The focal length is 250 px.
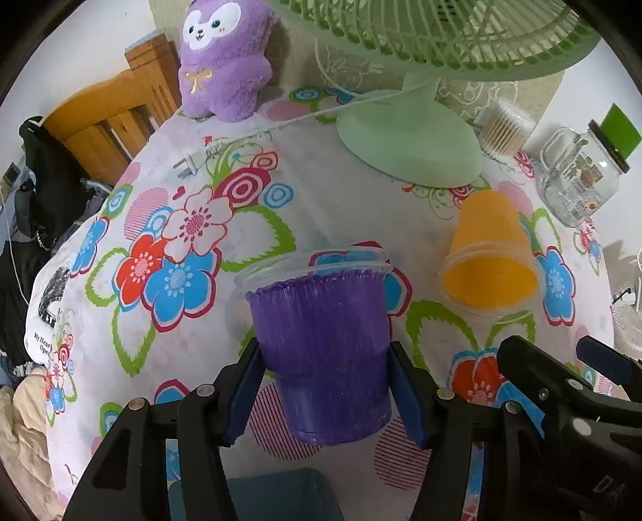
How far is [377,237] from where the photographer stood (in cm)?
18.8

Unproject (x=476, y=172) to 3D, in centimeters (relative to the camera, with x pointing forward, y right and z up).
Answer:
(21.3, 16.7, 11.6)

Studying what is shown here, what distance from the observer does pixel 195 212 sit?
0.200 metres

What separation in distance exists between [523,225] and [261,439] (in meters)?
0.311

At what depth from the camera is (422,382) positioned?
0.079 m

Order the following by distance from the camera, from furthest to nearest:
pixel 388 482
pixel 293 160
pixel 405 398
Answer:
pixel 293 160, pixel 388 482, pixel 405 398

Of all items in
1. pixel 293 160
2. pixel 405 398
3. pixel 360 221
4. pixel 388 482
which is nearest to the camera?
pixel 405 398

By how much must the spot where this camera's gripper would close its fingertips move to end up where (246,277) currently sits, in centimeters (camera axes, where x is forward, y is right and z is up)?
(4.4, -5.6, 3.6)

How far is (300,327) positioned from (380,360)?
0.121 feet

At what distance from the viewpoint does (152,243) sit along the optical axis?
0.189m

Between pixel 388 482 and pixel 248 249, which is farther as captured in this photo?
pixel 248 249

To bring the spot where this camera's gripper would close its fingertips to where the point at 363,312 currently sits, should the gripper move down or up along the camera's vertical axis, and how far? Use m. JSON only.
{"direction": "up", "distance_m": 0.022}

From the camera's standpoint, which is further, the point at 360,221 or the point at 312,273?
the point at 360,221

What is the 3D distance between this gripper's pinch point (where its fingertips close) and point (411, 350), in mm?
67

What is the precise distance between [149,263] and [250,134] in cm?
17.5

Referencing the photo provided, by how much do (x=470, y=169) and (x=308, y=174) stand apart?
172 millimetres

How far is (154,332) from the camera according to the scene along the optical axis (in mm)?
160

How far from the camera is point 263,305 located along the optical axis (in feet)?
0.315

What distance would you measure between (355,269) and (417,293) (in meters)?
0.097

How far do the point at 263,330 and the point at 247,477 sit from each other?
0.118 metres

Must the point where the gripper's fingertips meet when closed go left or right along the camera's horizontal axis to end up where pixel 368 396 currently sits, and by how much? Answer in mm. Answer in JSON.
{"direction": "right", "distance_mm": 19}

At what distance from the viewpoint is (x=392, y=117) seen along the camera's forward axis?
0.697 feet

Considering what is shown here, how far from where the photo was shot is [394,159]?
206mm

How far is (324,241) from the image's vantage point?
0.612 ft

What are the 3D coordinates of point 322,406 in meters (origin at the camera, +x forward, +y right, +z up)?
(0.089, 0.000, -0.051)

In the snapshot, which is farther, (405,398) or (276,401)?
(276,401)

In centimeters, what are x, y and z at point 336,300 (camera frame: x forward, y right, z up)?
(9.0, 0.5, -0.8)
